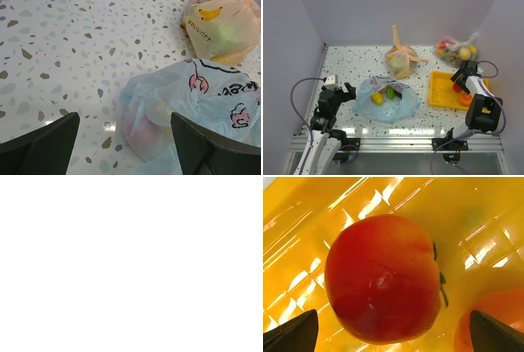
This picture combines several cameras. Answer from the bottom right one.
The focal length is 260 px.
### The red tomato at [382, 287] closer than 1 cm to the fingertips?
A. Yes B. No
B

